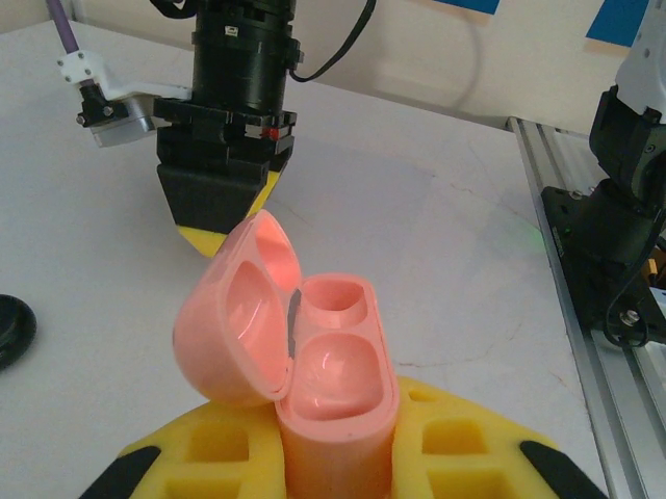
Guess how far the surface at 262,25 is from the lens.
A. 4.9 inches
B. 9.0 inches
B

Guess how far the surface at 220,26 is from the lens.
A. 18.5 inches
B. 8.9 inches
B

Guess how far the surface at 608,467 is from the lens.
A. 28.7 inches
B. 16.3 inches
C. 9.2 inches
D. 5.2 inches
C

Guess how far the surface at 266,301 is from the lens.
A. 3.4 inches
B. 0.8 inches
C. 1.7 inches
A

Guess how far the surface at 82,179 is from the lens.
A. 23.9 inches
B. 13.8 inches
B

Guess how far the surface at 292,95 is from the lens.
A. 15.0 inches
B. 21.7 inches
B

